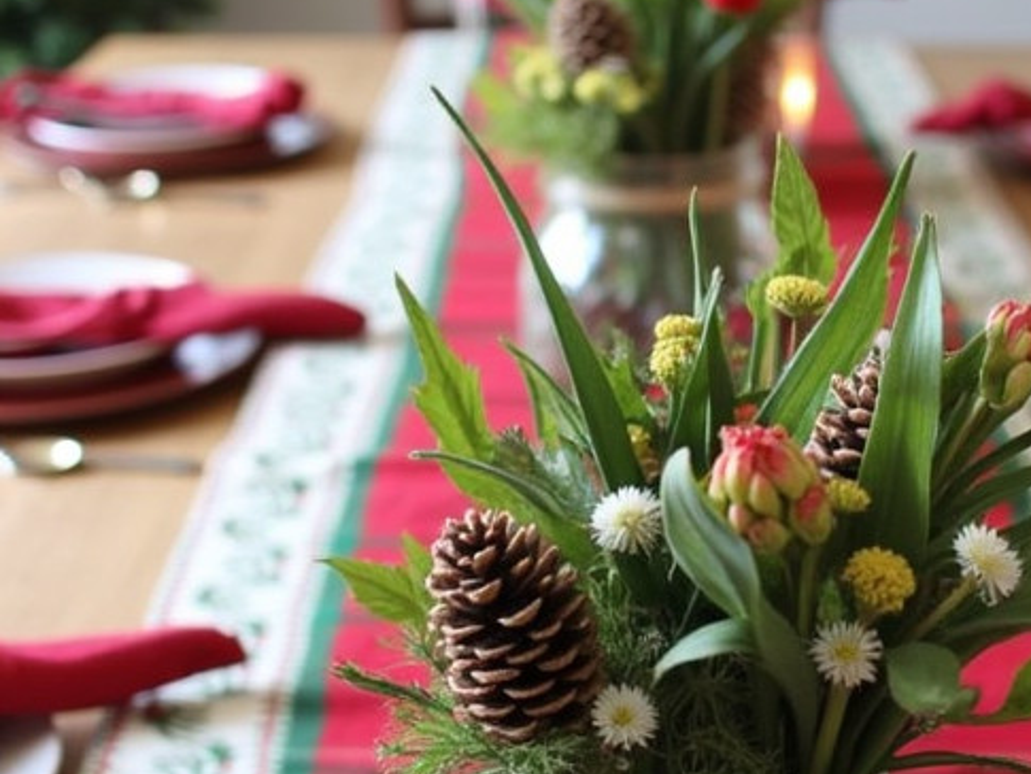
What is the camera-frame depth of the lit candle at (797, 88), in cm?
141.3
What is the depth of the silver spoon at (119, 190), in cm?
162.7
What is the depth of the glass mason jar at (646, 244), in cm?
118.9
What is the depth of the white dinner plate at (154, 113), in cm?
168.8
